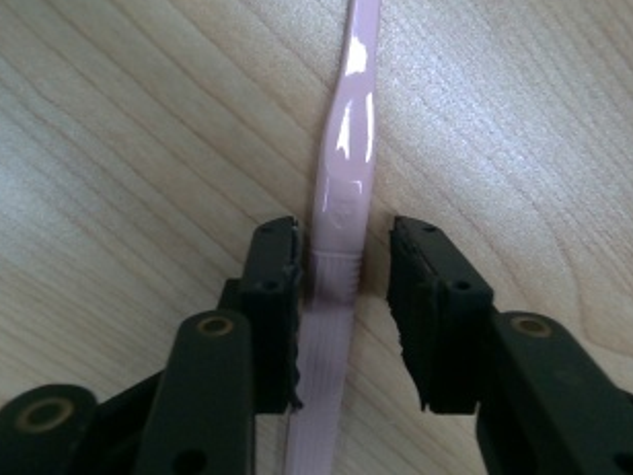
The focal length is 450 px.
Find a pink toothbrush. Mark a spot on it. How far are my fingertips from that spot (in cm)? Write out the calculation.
Where the fingertips would meet: pixel (340, 253), depth ≈ 11.2 cm
Pink toothbrush: pixel (344, 167), depth ≈ 10.0 cm
Forward = object depth − fingertip depth = 10.0 − 11.2 = -1.2 cm
Right of the fingertips ≈ 0.0 cm
Down from the fingertips ≈ -2.0 cm
Total distance = √(forward² + right² + down²) = √((-1.2)² + 0.0² + (-2.0)²) = 2.3 cm
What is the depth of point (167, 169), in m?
0.106
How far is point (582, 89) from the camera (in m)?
0.102
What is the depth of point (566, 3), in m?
0.097
